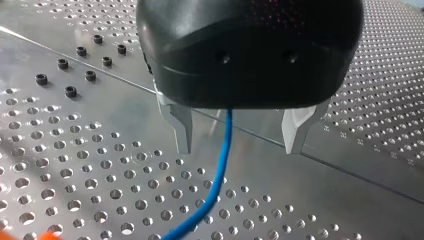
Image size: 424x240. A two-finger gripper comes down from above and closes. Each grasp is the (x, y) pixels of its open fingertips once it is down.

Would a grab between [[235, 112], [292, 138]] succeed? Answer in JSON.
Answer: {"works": false, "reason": "misses"}

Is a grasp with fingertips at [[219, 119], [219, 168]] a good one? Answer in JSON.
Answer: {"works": true}

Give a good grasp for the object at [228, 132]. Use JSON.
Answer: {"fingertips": [[190, 134], [251, 163]]}

